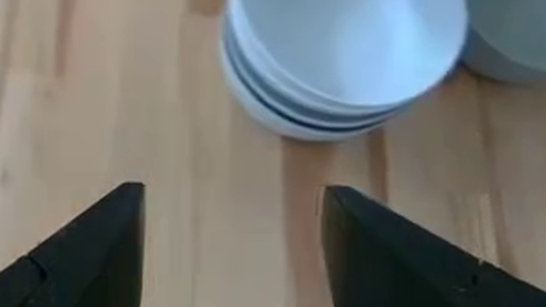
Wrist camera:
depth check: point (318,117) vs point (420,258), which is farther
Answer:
point (318,117)
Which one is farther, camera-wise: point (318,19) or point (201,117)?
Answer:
point (201,117)
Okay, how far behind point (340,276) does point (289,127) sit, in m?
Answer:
0.334
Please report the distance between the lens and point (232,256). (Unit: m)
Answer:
0.451
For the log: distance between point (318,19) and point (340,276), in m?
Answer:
0.314
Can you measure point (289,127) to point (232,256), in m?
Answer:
0.107
